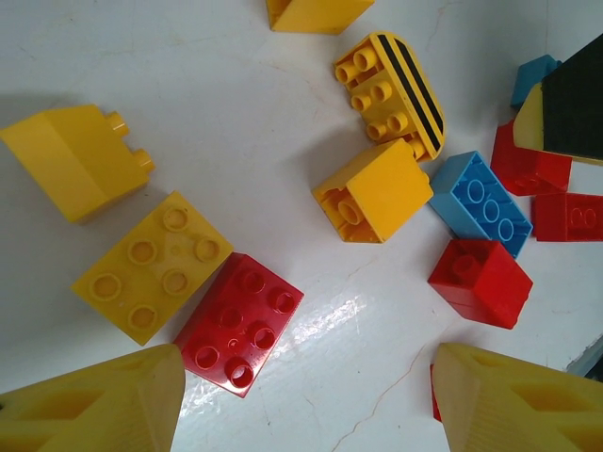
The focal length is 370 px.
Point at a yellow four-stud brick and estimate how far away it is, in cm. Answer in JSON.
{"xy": [151, 266], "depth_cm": 13.1}
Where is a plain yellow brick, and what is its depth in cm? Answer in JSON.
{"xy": [372, 193], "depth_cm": 15.9}
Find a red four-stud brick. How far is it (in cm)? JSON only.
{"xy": [238, 323], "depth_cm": 14.2}
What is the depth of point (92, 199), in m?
0.113
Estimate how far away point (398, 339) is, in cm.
20.3
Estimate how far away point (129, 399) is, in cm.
6.8
